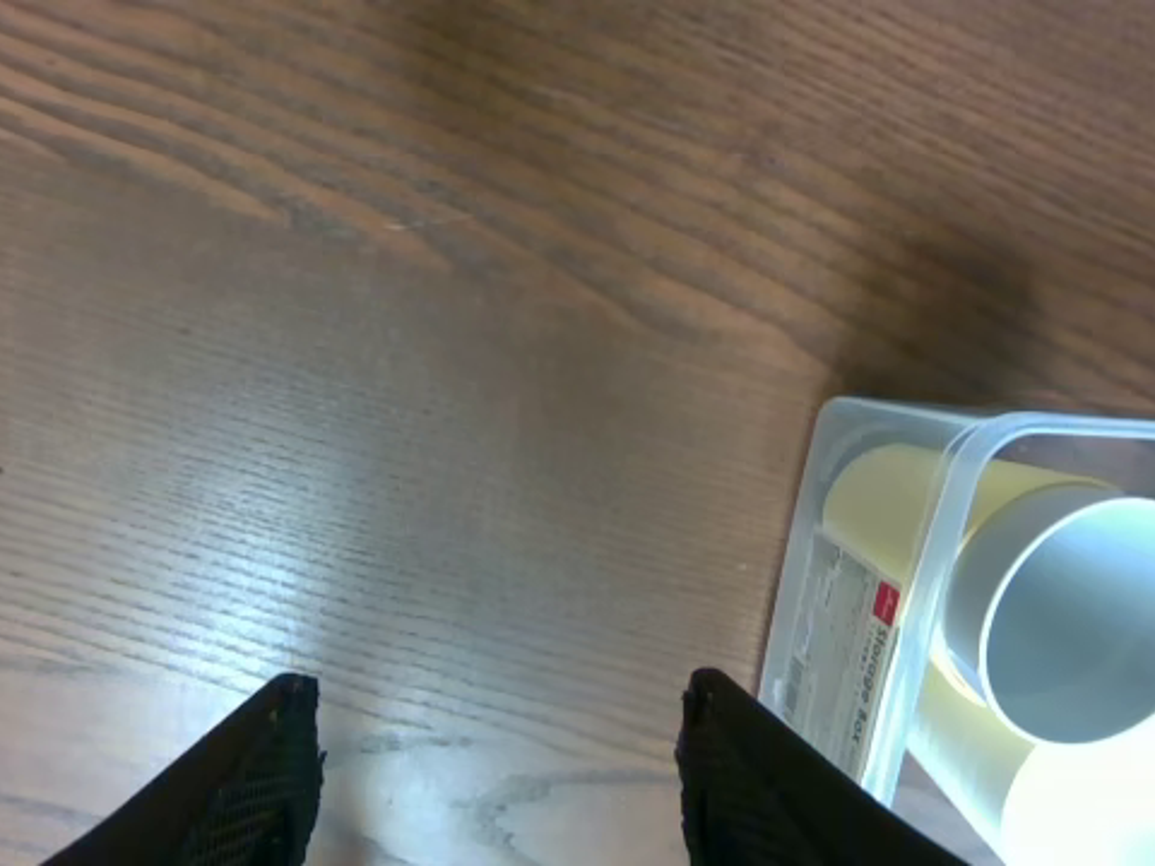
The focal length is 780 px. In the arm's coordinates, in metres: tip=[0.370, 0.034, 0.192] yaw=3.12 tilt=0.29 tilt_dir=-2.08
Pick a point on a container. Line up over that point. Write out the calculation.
Container: pixel (857, 609)
Where the gripper would land: (404, 418)
Offset right in the picture ≈ 0.146 m
Offset up in the picture ≈ -0.054 m
Picture right, in the arm's axes = (cos(yaw), sin(yaw)) = (cos(3.12), sin(3.12)) = (-1.000, 0.022)
Picture up, in the arm's axes = (-sin(yaw), cos(yaw)) = (-0.022, -1.000)
Move = offset right · picture right + offset up · picture up = 0.146 · (-1.000, 0.022) + (-0.054) · (-0.022, -1.000) = (-0.145, 0.057) m
Goal = tip + move = (0.370, 0.034) + (-0.145, 0.057) = (0.225, 0.091) m
Distance to move = √((-0.145)² + 0.057²) = 0.156 m
Already lined up (within 0.02 m)? 0.156 ≥ 0.02, so no
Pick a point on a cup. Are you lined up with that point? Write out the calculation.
Cup: pixel (1088, 585)
Where the gripper would land: (404, 418)
Offset right in the picture ≈ 0.207 m
Offset up in the picture ≈ -0.039 m
Picture right, in the arm's axes = (cos(yaw), sin(yaw)) = (cos(3.12), sin(3.12)) = (-1.000, 0.022)
Picture up, in the arm's axes = (-sin(yaw), cos(yaw)) = (-0.022, -1.000)
Move = offset right · picture right + offset up · picture up = 0.207 · (-1.000, 0.022) + (-0.039) · (-0.022, -1.000) = (-0.206, 0.044) m
Goal = tip + move = (0.370, 0.034) + (-0.206, 0.044) = (0.164, 0.078) m
Distance to move = √((-0.206)² + 0.044²) = 0.211 m
Lined up (within 0.02 m)? 0.211 ≥ 0.02, so no
